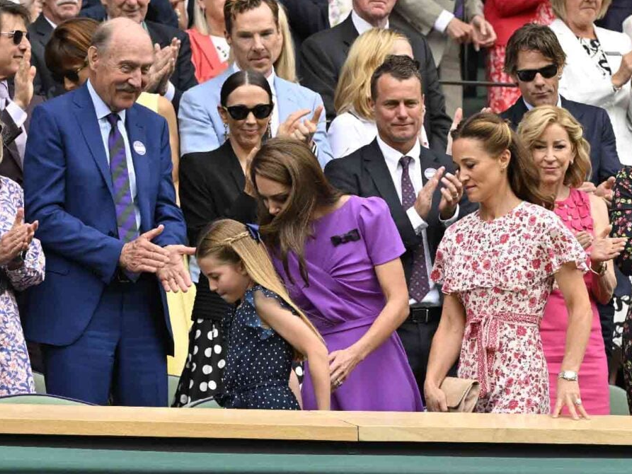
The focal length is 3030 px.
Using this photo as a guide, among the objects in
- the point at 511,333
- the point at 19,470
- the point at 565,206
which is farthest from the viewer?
the point at 565,206

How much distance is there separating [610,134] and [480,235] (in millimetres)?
4299

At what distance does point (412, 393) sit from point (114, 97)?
5.88ft

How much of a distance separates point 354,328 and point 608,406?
1.38m

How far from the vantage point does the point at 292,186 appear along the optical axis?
407 inches

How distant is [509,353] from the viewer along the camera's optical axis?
34.2 ft

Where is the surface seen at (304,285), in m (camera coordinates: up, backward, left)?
(-0.17, -10.63, 0.04)

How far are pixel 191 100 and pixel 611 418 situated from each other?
5.39m

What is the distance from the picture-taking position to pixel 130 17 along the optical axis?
1567cm

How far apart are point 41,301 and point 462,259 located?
5.82ft

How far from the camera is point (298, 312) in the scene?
398 inches

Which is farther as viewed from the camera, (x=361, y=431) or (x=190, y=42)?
(x=190, y=42)

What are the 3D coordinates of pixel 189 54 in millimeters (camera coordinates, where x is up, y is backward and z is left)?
(979, -16233, 678)

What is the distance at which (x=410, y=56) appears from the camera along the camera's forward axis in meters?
13.6

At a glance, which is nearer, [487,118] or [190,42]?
[487,118]

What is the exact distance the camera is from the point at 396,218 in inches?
471

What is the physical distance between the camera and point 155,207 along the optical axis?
39.0ft

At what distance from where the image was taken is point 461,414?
28.5ft

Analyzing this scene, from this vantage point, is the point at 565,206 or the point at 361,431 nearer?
the point at 361,431

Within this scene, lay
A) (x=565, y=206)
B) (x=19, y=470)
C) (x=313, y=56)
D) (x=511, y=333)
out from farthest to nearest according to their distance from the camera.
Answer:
(x=313, y=56), (x=565, y=206), (x=511, y=333), (x=19, y=470)

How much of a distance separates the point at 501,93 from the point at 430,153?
473 centimetres

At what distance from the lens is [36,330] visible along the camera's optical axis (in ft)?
37.7

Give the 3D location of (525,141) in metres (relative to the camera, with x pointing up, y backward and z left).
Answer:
(0.40, -12.63, -0.87)
